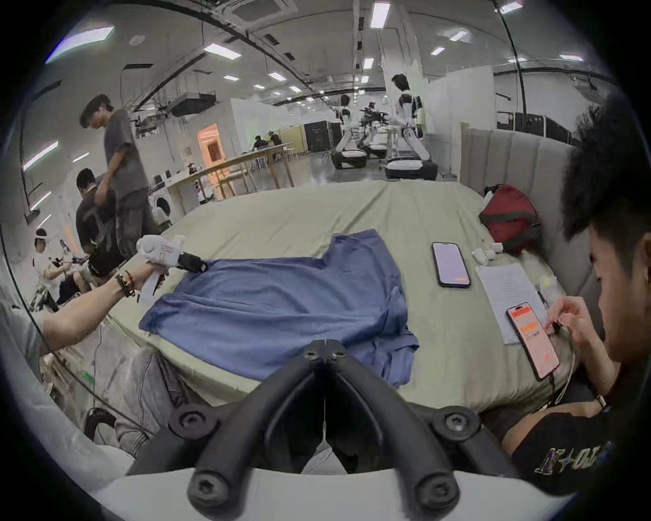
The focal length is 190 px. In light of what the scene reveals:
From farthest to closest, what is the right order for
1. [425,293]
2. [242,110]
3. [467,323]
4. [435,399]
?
[242,110], [425,293], [467,323], [435,399]

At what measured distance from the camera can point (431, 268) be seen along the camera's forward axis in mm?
412

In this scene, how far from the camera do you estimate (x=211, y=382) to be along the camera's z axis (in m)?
0.271

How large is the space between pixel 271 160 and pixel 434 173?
2008 mm

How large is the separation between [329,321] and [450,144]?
3.469 metres

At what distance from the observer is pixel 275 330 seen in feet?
1.079

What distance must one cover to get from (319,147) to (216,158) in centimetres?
420.5

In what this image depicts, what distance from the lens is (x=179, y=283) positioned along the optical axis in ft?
1.635

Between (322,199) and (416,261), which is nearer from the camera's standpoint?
(416,261)

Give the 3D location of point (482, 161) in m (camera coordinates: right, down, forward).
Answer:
(0.731, -0.460, 0.618)

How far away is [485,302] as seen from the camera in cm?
30.1

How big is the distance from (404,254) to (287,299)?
1.017 feet

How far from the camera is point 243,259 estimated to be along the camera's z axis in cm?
54.6

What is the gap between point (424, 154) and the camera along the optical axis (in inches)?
80.44

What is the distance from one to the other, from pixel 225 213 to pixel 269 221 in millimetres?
457

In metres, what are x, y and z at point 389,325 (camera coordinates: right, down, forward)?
(0.102, 0.104, 0.287)

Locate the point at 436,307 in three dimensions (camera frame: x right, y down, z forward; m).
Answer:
(0.217, 0.090, 0.328)

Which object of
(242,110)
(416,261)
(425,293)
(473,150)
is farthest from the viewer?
(242,110)

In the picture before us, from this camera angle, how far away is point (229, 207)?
1112mm

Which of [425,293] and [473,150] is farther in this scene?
[473,150]

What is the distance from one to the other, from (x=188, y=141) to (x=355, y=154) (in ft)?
22.729

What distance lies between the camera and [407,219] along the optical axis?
24.05 inches

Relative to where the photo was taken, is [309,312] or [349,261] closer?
[309,312]
